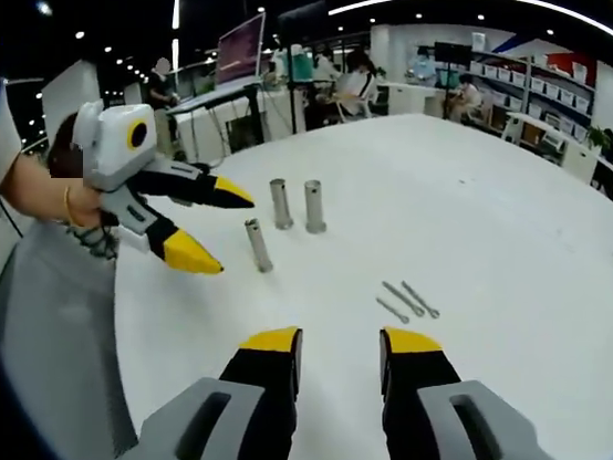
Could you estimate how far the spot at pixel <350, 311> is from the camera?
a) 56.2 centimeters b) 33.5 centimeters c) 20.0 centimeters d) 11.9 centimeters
c)
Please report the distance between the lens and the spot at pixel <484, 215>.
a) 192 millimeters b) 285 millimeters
b)
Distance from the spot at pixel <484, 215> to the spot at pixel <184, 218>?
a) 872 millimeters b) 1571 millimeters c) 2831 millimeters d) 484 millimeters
d)
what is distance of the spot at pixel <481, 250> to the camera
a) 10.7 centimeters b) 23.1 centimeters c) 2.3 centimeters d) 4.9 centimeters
b)
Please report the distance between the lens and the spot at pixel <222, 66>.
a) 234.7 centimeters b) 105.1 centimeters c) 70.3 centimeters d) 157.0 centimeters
c)
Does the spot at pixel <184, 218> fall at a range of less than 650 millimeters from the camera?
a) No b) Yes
b)
